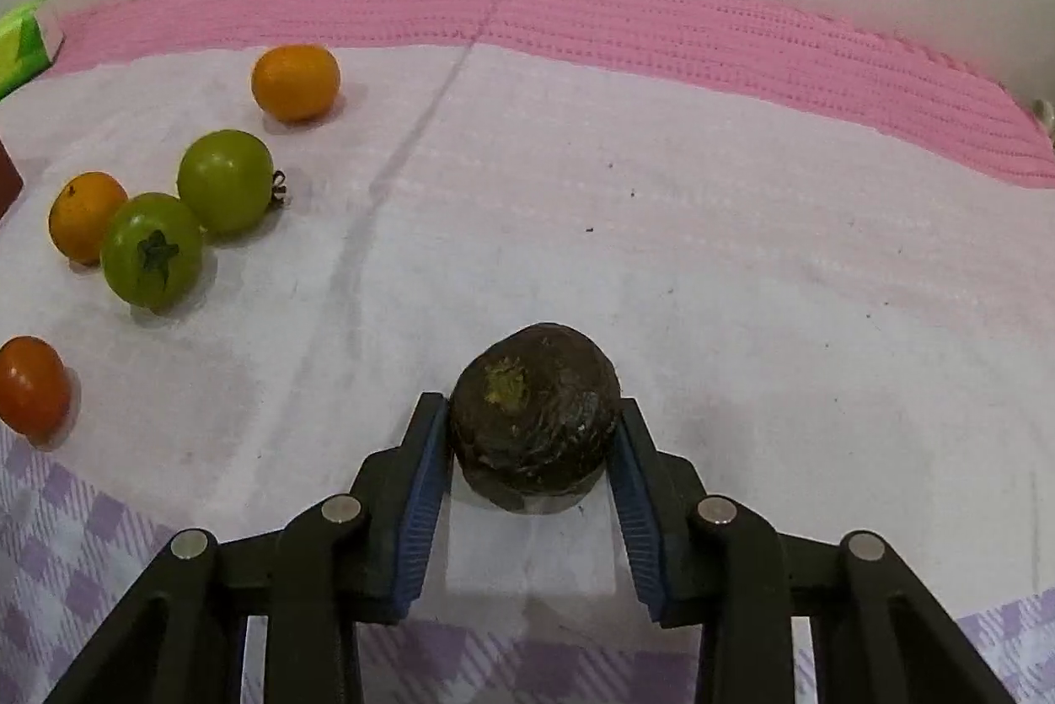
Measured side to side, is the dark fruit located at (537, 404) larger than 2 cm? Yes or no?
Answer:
yes
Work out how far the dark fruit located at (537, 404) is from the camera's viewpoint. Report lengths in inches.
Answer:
4.1 in
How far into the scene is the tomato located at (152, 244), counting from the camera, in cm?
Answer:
12.5 cm
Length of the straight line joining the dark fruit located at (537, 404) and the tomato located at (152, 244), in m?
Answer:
0.121 m
